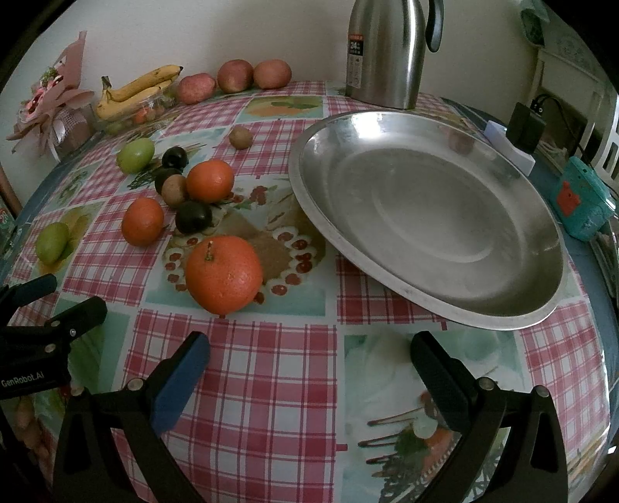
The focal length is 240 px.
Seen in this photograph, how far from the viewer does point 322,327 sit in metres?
0.117

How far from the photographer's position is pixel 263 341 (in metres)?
0.113

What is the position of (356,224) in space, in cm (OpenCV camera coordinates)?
(3.1, -2.7, 15.1)

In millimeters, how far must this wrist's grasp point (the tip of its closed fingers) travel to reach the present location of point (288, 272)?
36

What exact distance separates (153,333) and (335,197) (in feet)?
0.486

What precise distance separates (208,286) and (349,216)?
3.93 inches

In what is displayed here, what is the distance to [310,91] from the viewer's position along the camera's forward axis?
0.334 m

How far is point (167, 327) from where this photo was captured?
11.5 centimetres

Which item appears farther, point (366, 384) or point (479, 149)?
point (479, 149)

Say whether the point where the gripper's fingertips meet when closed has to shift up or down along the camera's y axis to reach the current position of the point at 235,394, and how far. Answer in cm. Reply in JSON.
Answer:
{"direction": "down", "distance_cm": 2.3}

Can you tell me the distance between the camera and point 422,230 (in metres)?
0.151

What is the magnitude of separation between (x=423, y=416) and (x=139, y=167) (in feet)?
1.103

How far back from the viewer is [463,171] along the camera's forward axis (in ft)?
0.634

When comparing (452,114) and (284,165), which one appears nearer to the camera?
(284,165)

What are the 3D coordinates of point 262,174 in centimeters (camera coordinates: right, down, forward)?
(-3.9, -7.7, 18.8)

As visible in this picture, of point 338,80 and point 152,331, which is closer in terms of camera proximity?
point 152,331

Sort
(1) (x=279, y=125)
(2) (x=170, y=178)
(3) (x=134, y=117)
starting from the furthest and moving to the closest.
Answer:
(3) (x=134, y=117), (1) (x=279, y=125), (2) (x=170, y=178)

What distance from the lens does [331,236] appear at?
0.106m

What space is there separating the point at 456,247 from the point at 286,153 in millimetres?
168

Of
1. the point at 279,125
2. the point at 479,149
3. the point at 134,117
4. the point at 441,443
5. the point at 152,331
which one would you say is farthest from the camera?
the point at 134,117

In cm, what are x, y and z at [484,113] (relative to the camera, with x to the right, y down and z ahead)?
(42.3, -36.6, 36.3)

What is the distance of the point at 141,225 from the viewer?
0.427 ft

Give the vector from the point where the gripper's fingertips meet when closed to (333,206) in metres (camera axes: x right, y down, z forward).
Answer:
(0.016, -0.076, 0.025)

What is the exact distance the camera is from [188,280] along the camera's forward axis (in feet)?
0.342

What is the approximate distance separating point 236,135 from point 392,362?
22.7 centimetres

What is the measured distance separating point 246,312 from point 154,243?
0.097 meters

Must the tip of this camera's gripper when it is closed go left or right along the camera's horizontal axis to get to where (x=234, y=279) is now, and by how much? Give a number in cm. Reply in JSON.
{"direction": "left", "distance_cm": 3.4}
